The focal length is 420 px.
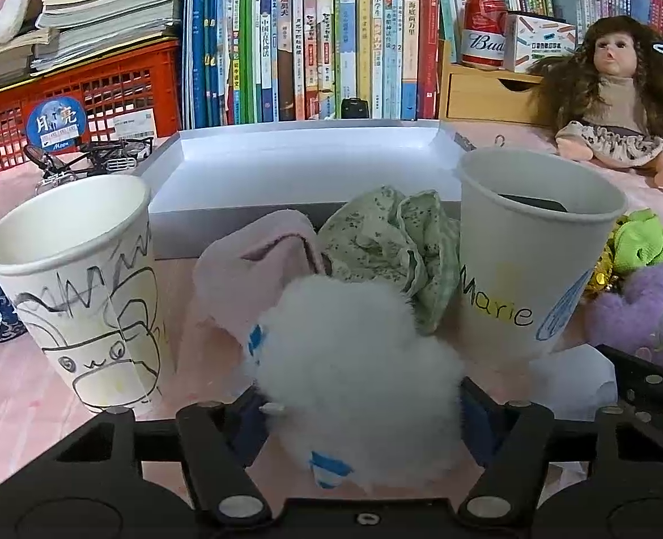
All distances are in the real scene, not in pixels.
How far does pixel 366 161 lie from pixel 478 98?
0.29 m

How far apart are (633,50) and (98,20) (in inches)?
27.52

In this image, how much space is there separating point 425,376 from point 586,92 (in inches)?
20.56

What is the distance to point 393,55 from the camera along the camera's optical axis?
1.868 ft

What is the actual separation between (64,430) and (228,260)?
0.12 meters

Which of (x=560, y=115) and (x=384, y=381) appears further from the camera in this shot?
(x=560, y=115)

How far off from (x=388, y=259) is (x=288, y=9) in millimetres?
471

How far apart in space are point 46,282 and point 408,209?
0.16 meters

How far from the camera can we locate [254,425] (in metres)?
0.12

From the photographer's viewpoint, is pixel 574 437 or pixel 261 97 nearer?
pixel 574 437

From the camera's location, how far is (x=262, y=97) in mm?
564

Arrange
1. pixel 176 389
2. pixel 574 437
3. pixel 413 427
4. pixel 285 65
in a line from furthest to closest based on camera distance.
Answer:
pixel 285 65
pixel 176 389
pixel 413 427
pixel 574 437

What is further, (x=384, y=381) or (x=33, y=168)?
(x=33, y=168)

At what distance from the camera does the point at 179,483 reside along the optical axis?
0.463ft

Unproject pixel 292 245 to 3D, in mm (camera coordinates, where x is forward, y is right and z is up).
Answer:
(193, -18, 11)

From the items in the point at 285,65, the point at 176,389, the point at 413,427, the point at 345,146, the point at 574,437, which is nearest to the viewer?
the point at 574,437

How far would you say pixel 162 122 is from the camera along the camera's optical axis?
20.14 inches

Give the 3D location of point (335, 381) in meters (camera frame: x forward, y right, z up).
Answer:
(0.125, 0.001, -0.034)

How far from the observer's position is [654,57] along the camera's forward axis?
388 millimetres

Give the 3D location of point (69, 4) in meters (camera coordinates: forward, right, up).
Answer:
(0.387, -0.346, 0.341)

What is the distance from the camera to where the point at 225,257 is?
0.20 meters

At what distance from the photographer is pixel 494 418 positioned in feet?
0.32

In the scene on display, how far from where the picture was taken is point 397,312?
0.464 feet
